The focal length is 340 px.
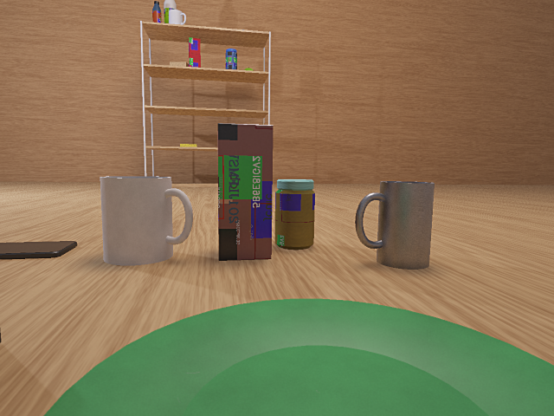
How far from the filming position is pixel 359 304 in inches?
10.83

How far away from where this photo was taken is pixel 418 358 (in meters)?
0.214

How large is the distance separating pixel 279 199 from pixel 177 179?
242.4 cm

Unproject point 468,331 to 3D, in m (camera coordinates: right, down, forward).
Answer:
(0.129, 0.083, 0.231)

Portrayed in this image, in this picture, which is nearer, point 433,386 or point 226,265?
point 433,386

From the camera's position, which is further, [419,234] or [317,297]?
[419,234]

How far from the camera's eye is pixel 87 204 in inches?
43.05

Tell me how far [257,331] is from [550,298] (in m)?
0.297

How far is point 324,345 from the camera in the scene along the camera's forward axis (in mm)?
233

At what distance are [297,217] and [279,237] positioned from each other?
44 mm

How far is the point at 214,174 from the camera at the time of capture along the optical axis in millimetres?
2842

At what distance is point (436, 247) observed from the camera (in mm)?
554

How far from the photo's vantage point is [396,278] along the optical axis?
391 millimetres

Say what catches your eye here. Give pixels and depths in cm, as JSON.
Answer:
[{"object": "jar", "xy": [294, 214], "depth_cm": 51.2}, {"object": "box", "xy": [245, 191], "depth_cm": 45.0}, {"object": "mug", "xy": [401, 224], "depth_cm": 42.5}]

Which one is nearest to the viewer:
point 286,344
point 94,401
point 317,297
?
point 94,401

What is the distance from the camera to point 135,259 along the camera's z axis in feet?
1.406

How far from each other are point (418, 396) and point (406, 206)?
10.77 inches

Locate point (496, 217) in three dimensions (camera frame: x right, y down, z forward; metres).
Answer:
(0.598, 0.025, 0.938)
